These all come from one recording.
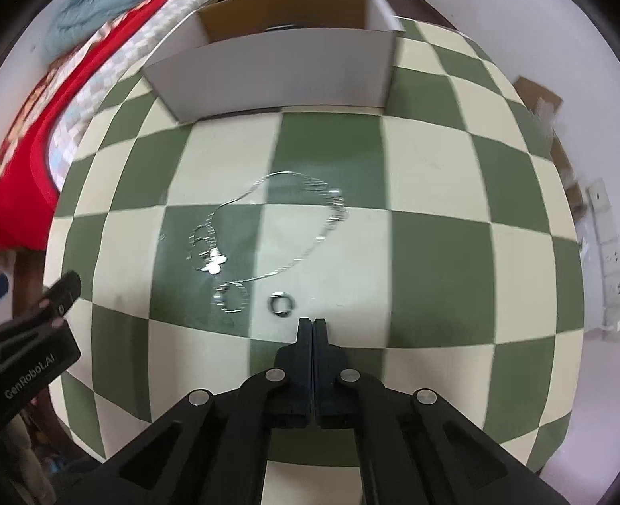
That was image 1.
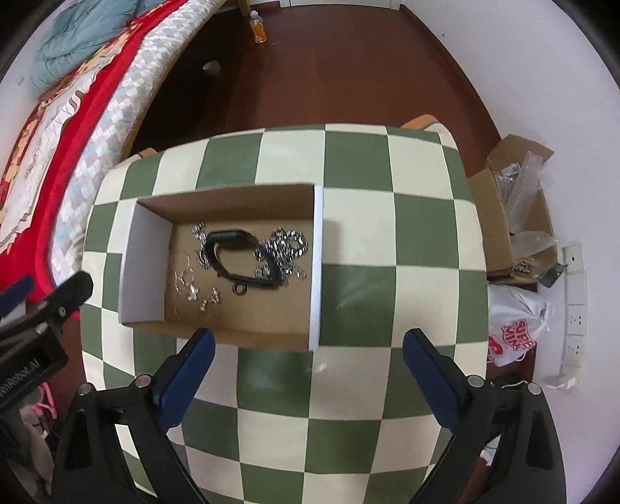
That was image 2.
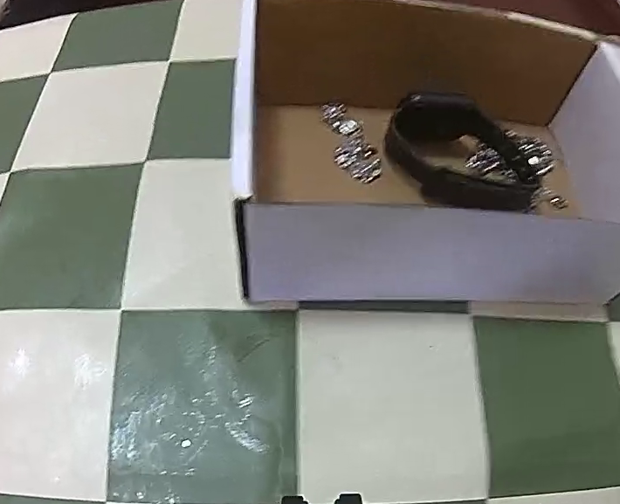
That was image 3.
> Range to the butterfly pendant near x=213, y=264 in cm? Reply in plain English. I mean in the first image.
From where the picture was taken, the butterfly pendant near x=213, y=264 is about 14.1 cm away.
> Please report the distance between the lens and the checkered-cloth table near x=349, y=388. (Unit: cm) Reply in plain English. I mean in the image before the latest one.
Along the camera's viewing axis, the checkered-cloth table near x=349, y=388 is 20.9 cm out.
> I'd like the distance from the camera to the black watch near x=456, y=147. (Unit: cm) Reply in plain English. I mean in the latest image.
From the look of it, the black watch near x=456, y=147 is 27.3 cm from the camera.
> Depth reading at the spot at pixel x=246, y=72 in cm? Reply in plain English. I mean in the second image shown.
The distance from the camera to the spot at pixel x=246, y=72 comes out to 84.5 cm.
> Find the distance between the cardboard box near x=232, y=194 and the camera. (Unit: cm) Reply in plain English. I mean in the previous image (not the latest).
The picture puts the cardboard box near x=232, y=194 at a depth of 18.6 cm.
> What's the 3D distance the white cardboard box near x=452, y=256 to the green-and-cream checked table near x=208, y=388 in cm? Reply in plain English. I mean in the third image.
The distance separating the white cardboard box near x=452, y=256 and the green-and-cream checked table near x=208, y=388 is roughly 10.6 cm.
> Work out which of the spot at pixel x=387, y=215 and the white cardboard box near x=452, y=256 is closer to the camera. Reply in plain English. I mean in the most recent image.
Checking the spot at pixel x=387, y=215 against the white cardboard box near x=452, y=256, the one with less depth is the spot at pixel x=387, y=215.
